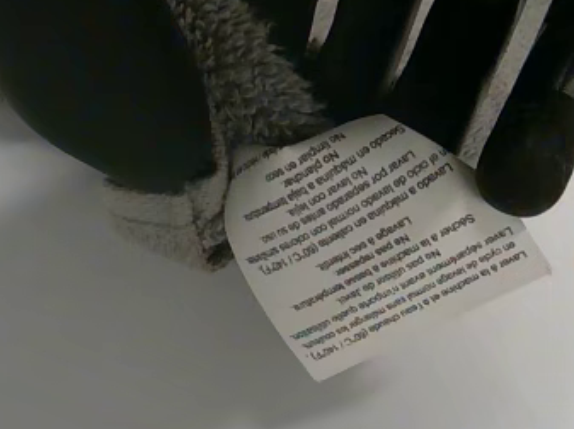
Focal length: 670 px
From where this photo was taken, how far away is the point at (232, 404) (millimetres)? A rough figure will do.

The point at (232, 404) lies at roughly 150mm from the camera.

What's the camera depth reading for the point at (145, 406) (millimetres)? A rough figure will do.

The distance between the lens and the point at (145, 406) is 142mm.

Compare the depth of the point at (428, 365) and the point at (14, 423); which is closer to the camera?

Depth-wise, of the point at (428, 365) and the point at (14, 423), the nearer is the point at (14, 423).

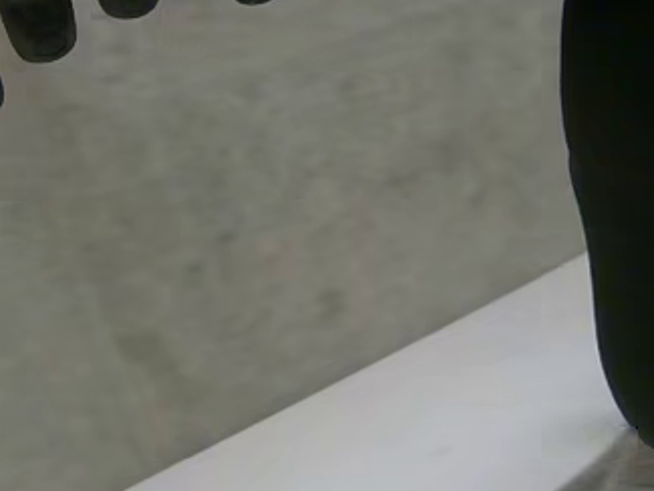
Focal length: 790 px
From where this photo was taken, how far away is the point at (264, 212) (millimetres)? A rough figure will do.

The point at (264, 212) lies at roughly 737mm from the camera.

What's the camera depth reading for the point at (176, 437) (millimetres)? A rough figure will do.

The distance between the lens and the point at (176, 437) is 683mm.

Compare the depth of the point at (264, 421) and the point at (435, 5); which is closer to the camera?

Depth-wise, of the point at (264, 421) and the point at (435, 5), the nearer is the point at (264, 421).

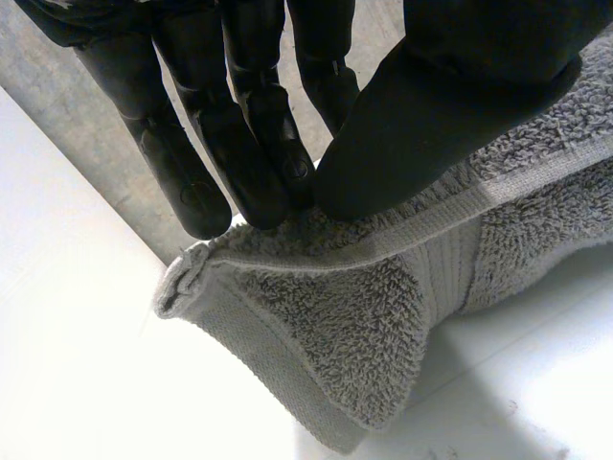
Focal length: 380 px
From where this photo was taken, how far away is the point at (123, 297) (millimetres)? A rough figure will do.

The point at (123, 297) lies at roughly 518mm from the camera.

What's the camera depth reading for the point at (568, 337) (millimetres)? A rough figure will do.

The distance between the lens and the point at (568, 337) is 172mm.

